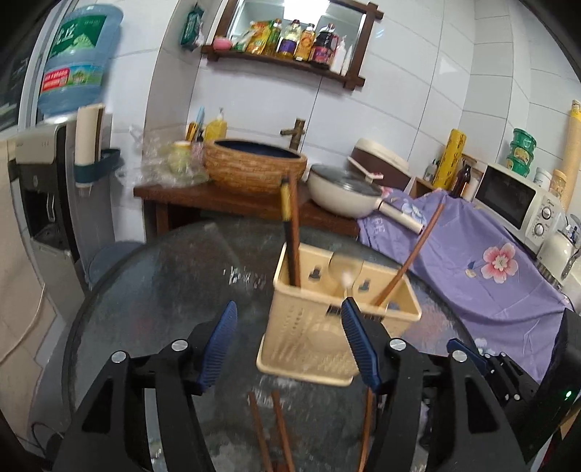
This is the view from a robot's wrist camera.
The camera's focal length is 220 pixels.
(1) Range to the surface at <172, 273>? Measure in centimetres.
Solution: Looks like 36 cm.
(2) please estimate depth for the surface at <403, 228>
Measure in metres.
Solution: About 0.72 m from the camera.
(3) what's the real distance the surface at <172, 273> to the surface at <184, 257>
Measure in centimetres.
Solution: Around 5 cm.
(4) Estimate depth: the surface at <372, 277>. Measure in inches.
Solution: Approximately 9 in.
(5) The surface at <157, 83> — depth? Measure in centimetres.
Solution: Approximately 51 cm.
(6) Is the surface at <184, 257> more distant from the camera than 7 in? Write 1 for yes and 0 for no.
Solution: 1
